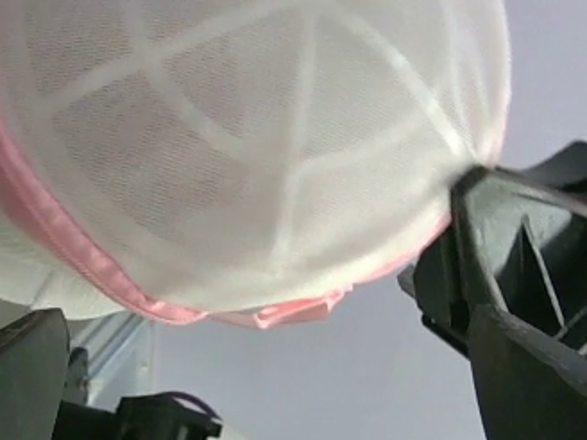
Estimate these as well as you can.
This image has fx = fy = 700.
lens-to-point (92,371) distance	70.6 cm
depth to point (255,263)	17.7 cm
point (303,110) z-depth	16.9 cm
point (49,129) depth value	15.8 cm
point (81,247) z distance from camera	16.4 cm
